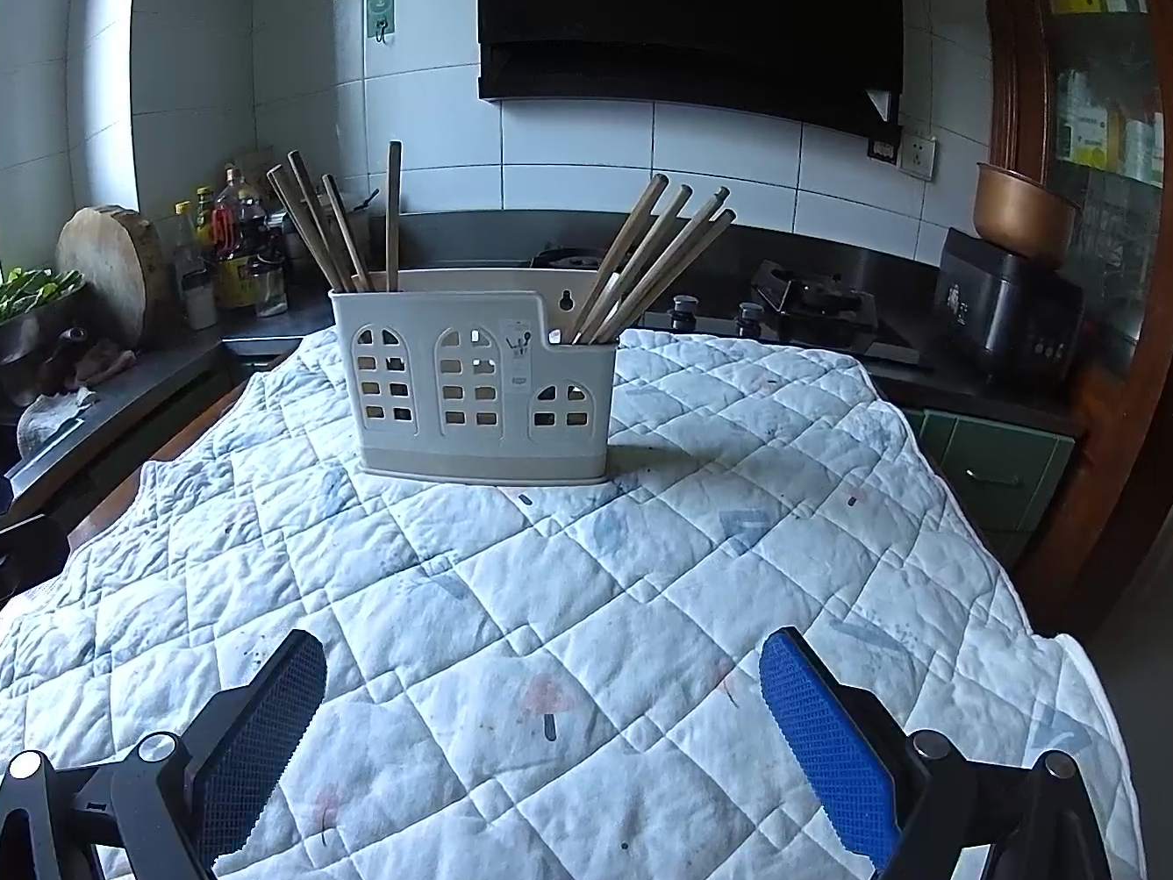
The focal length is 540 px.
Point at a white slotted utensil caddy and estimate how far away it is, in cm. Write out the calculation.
Location: (464, 390)
Edges: (346, 376), (612, 376)
Span in pixels = 612 - 346 = 266 px
Actual span ≈ 18.5 cm
Depth = focal length * actual span / span in pixels = 540 * 18.5 / 266 = 37.6 cm
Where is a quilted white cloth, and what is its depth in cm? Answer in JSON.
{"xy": [440, 862], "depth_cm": 17.5}
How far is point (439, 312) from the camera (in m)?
0.323
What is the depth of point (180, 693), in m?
0.231
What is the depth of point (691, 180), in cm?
99.5
